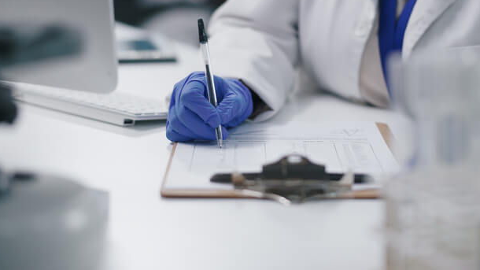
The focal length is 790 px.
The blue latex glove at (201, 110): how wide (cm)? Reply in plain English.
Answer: The real-world width of the blue latex glove at (201, 110) is close to 9.6 cm.
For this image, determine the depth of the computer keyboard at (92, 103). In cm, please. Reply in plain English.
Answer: The range from the camera to the computer keyboard at (92, 103) is 97.5 cm.
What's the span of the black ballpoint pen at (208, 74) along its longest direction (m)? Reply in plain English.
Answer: At full length, the black ballpoint pen at (208, 74) measures close to 0.146 m.
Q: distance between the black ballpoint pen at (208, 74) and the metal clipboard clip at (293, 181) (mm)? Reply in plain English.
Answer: The black ballpoint pen at (208, 74) and the metal clipboard clip at (293, 181) sit about 201 mm from each other.
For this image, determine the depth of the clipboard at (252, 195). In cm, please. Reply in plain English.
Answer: The depth of the clipboard at (252, 195) is 73.5 cm.
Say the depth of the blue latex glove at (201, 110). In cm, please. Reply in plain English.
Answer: Measured from the camera, the blue latex glove at (201, 110) is 86.5 cm away.
